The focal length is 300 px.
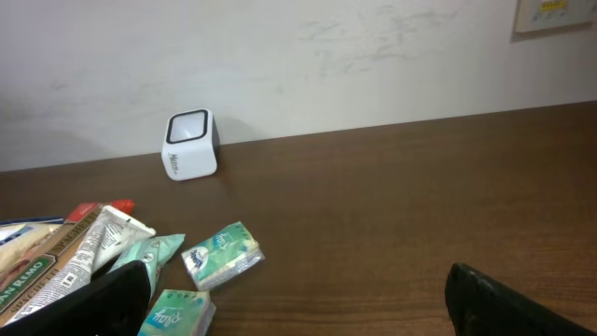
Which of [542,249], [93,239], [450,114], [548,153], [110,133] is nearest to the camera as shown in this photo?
[542,249]

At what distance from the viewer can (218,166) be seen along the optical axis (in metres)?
0.574

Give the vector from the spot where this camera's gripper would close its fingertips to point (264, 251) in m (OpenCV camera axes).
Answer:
(-0.037, 0.064, 0.260)

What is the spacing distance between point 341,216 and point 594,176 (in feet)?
1.044

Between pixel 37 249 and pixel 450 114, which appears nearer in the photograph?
pixel 37 249

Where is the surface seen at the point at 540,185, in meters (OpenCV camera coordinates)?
(0.308, 0.023, 0.377)

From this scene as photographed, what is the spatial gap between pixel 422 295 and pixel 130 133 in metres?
0.650

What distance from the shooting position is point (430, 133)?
21.78 inches

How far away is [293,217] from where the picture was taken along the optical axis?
404 millimetres

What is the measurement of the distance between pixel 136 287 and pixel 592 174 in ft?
1.691

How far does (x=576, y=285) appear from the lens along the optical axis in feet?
0.847

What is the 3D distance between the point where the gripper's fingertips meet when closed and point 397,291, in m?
0.224

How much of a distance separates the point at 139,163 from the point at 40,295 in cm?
39.4

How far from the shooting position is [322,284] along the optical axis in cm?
30.2

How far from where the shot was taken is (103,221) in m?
0.368

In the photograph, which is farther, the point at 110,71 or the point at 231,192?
the point at 110,71

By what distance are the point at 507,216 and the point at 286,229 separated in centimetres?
25.7

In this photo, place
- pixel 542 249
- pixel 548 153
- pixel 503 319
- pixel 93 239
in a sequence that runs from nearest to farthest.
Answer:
pixel 503 319 < pixel 542 249 < pixel 93 239 < pixel 548 153

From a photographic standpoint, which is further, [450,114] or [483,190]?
[450,114]

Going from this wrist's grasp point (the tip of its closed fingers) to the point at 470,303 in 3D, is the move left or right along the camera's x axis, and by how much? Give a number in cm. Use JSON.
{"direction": "right", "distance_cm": 4.8}

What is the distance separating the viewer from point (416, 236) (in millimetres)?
337

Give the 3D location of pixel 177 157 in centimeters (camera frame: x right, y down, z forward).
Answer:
(-20.4, -1.7, 52.2)

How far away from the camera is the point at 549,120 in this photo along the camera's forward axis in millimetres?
519

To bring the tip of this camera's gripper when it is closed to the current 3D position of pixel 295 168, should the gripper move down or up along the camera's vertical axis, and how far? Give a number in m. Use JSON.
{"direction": "up", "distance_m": 0.032}

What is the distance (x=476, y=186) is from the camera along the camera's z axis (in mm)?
398

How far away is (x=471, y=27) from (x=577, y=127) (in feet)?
0.778

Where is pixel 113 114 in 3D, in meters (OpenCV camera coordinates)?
(-0.394, -0.113, 0.648)
